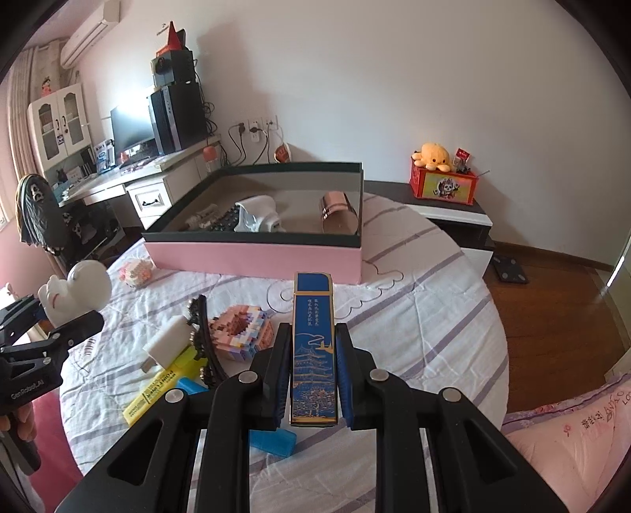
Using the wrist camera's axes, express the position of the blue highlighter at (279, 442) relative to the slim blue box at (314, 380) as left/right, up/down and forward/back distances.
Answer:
Left 2.1 centimetres, down 6.5 centimetres, forward 3.5 centimetres
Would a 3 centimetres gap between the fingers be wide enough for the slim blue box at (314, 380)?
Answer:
Yes
